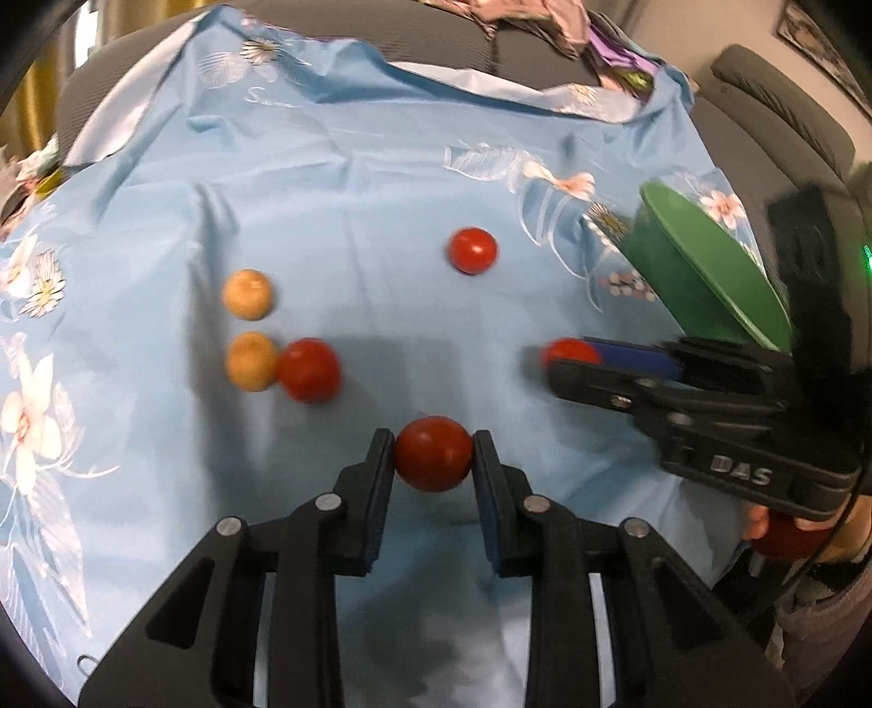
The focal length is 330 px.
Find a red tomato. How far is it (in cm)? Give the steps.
Position in the image: (434, 448)
Opposite edges: (433, 416), (433, 492)
Size in the image = 492 - 416 = 76 px
Actual size ≈ 2.6 cm
Distance = focal length × actual size / size in the image = 330 × 2.6 / 76 = 11.3 cm
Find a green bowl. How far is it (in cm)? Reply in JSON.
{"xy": [703, 276], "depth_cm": 15.7}
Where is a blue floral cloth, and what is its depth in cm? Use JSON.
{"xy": [328, 168], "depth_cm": 20.7}
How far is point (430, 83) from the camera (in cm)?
39.5
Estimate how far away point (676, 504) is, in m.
0.14
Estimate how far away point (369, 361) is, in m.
0.16
